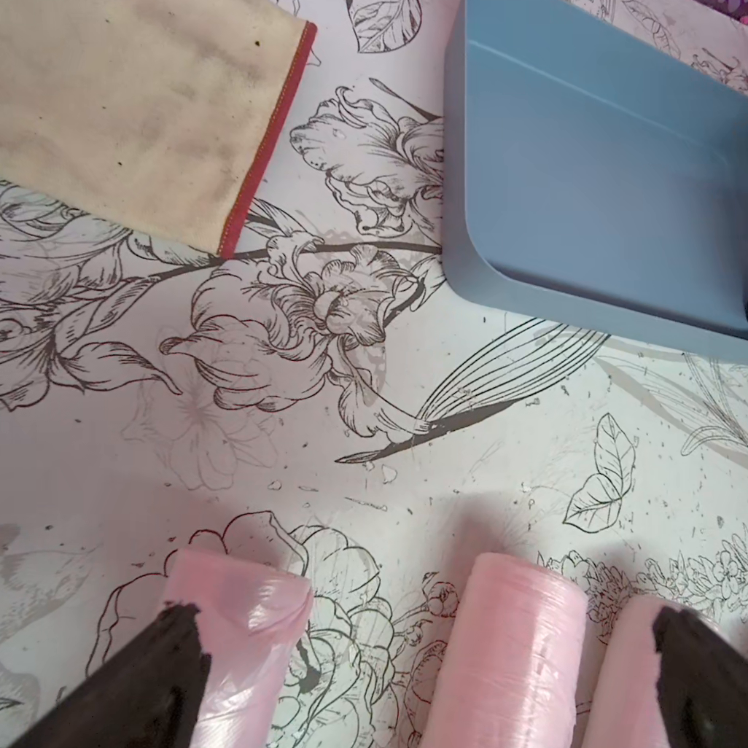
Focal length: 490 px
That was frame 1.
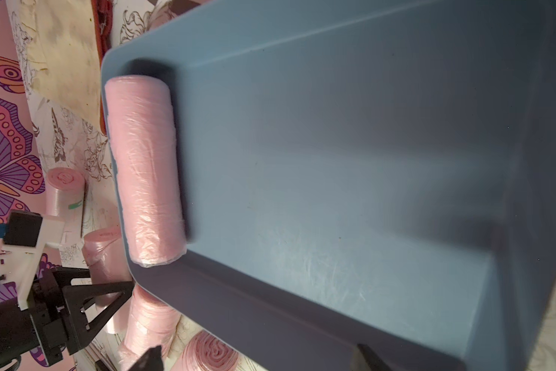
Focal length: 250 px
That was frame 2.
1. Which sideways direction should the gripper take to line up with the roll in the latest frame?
Left.
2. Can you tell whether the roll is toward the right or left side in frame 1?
Right.
